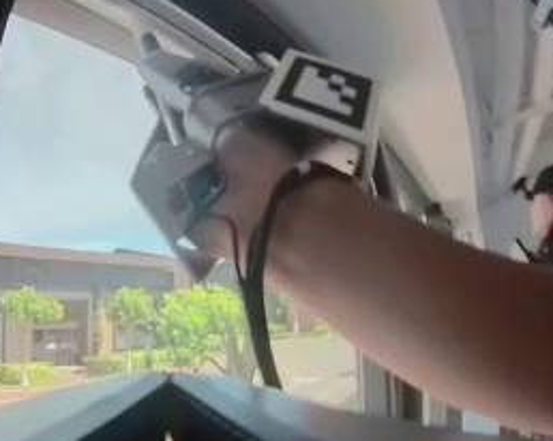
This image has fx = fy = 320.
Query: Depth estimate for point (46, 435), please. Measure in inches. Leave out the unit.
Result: 2.1
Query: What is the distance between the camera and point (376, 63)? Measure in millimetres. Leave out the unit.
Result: 794
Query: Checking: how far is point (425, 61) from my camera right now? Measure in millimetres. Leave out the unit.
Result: 812
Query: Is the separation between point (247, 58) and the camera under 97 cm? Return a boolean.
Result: true
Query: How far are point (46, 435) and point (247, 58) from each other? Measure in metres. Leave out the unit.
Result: 0.516
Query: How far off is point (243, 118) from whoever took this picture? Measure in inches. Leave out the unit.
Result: 7.3
